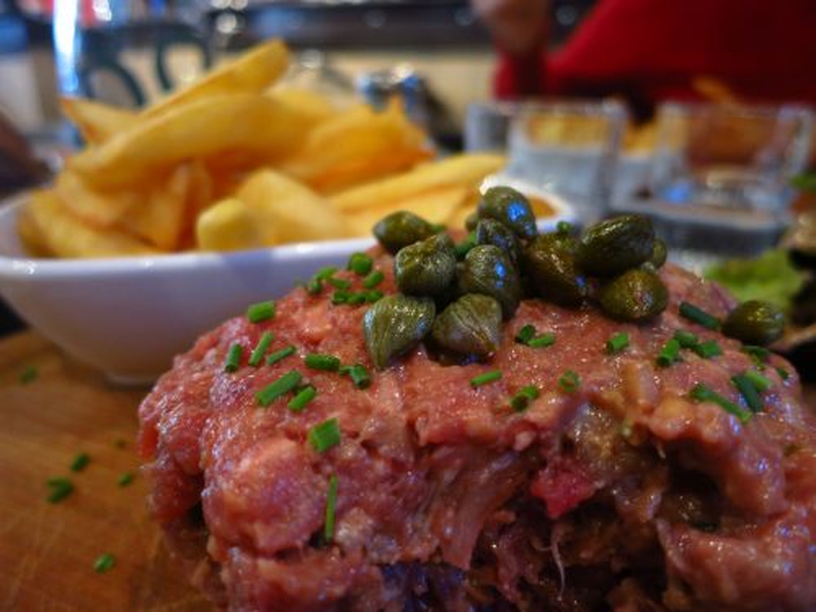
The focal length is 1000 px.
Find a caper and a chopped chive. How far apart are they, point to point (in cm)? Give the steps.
Caper: pixel (555, 270), depth ≈ 13.3 cm
Chopped chive: pixel (330, 508), depth ≈ 11.5 cm
Difference in the image plane ≈ 4.0 cm
Depth difference = 13.3 - 11.5 = 1.8 cm
Total distance = sqrt(difference in the image plane^2 + depth difference^2) = sqrt(4.0^2 + 1.8^2) = 4.4 cm
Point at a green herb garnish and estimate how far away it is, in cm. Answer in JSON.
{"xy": [720, 402], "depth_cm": 12.0}
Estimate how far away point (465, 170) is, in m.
0.195
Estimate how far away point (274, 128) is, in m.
0.189
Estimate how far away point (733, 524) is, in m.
0.119
